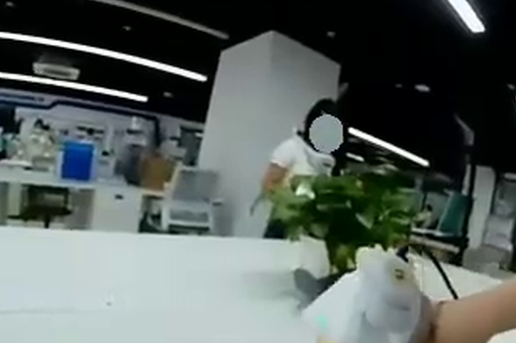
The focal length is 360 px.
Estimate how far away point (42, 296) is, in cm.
49.8
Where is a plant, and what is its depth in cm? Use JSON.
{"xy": [355, 211], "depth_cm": 74.3}
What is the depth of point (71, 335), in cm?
41.1
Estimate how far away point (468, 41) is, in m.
2.442
